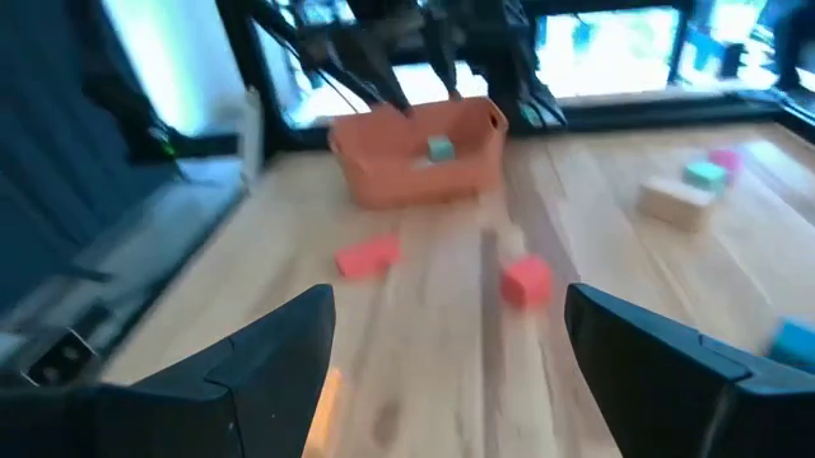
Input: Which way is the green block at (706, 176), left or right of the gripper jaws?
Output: Right.
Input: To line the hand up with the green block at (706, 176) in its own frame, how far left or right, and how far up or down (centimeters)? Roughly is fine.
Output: Right by 29 cm / down by 4 cm.
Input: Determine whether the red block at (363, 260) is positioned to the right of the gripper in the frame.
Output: Nope.
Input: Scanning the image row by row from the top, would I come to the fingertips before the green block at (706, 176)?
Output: Nope.
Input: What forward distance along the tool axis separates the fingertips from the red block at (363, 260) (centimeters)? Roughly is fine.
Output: 27 cm.
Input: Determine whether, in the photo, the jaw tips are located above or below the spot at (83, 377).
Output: Above.
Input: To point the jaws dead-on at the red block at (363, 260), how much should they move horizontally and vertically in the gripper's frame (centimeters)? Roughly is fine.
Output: Left by 6 cm / down by 11 cm.
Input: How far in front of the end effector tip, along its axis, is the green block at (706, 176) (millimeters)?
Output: 319 mm.
